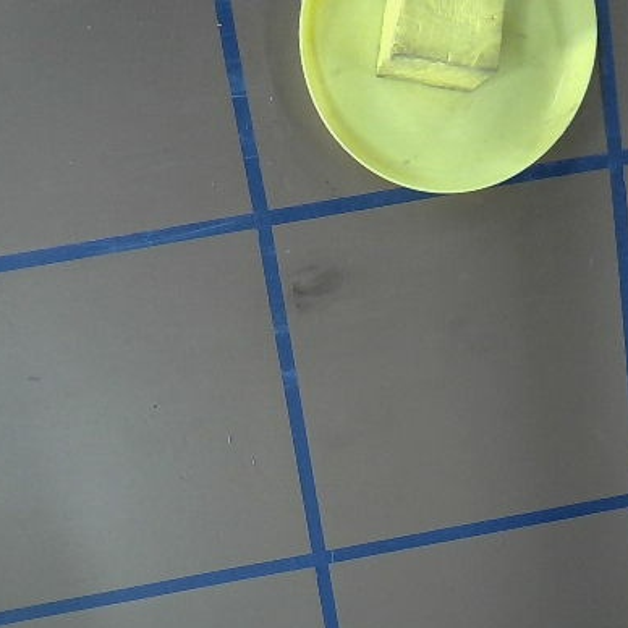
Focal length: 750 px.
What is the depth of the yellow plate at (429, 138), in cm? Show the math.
True span ≈ 17.2 cm
Edge pixels: (311, 96), (583, 96)
Apparent span = 583 - 311 = 272 px
Distance = focal length · true span / apparent span = 750 · 17.2 / 272 = 47.4 cm
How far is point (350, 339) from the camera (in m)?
0.507
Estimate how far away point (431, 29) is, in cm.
41.6
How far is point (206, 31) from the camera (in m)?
0.464
